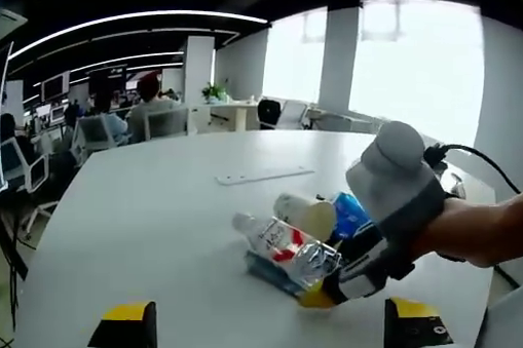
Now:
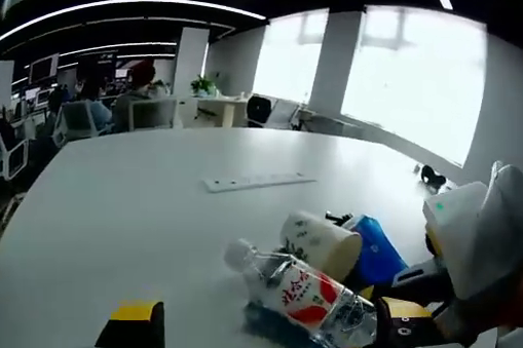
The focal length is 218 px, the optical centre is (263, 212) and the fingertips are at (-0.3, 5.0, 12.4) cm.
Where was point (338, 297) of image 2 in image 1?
[304, 242]
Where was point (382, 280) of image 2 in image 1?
[349, 235]
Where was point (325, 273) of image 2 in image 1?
[299, 229]
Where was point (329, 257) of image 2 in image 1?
[303, 217]
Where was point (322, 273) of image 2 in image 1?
[296, 228]
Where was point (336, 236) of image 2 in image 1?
[310, 203]
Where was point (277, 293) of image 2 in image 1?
[263, 243]
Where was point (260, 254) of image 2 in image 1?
[256, 219]
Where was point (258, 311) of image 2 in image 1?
[253, 258]
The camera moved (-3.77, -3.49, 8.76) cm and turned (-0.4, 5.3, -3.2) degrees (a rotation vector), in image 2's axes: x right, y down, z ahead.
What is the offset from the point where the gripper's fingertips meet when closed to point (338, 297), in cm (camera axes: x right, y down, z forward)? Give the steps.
In image 1: (304, 242)
Lens distortion: too large to triangulate
Depth ≈ 16.5 cm
Right of the camera ≈ 6.3 cm
Down from the camera ≈ 7.1 cm
From the fingertips = (right, down, depth) − fingertips = (6.3, 7.1, 16.5) − (-0.3, 5.0, 12.4) = (6.6, 2.1, 4.1) cm
Between the fingers? no
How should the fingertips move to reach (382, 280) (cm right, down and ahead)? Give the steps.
In image 1: (349, 235)
Lens distortion: too large to triangulate
Depth ≈ 23.4 cm
Right of the camera ≈ 15.0 cm
Down from the camera ≈ 8.6 cm
From the fingertips = (right, down, depth) − fingertips = (15.0, 8.6, 23.4) − (-0.3, 5.0, 12.4) = (15.3, 3.6, 11.0) cm
Between the fingers? no
